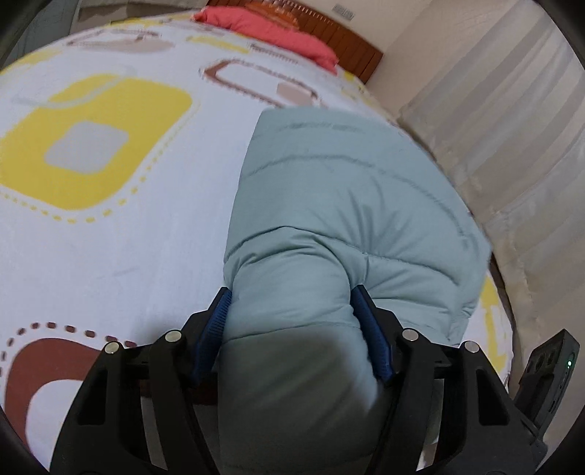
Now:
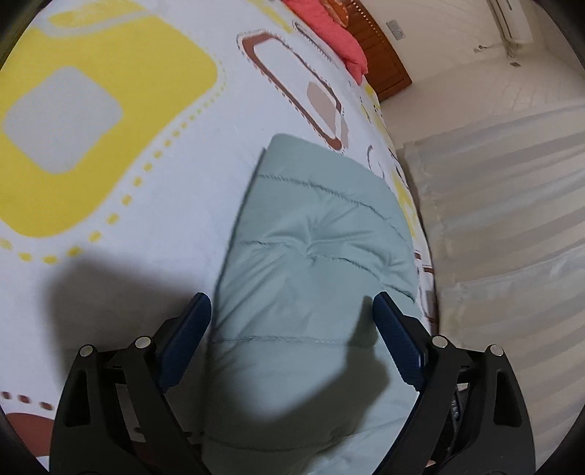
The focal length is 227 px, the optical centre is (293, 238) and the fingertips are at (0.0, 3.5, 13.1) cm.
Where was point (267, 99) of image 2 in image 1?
[240, 105]
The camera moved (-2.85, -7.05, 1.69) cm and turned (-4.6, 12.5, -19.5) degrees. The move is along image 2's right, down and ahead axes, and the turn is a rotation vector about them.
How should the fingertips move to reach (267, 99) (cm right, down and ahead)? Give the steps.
Match in image 1: (240, 105)
Lens distortion: too large to triangulate
Depth ≈ 20.6 cm
Right of the camera ≈ -2.7 cm
Down from the camera ≈ -14.6 cm
Offset = (right, down, depth) − fingertips = (-2.7, -14.6, 20.6) − (0.0, 3.5, 13.1) = (-2.7, -18.1, 7.5) cm
Between the fingers? no
